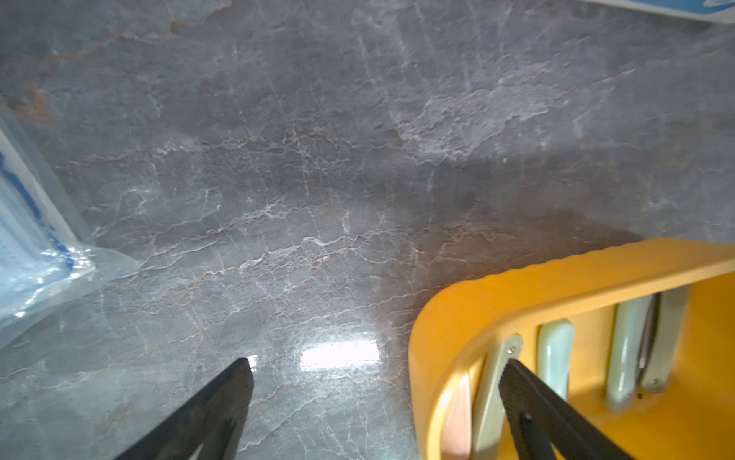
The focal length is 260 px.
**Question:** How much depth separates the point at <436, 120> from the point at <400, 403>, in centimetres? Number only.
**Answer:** 2.6

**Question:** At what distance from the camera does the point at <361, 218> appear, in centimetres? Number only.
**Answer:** 14.9

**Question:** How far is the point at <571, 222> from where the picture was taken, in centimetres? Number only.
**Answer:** 17.7

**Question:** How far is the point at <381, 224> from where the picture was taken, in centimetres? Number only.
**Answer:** 15.2

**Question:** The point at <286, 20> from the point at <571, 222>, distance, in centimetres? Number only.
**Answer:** 20.8

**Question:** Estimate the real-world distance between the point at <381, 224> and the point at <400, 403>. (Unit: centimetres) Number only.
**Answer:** 11.6

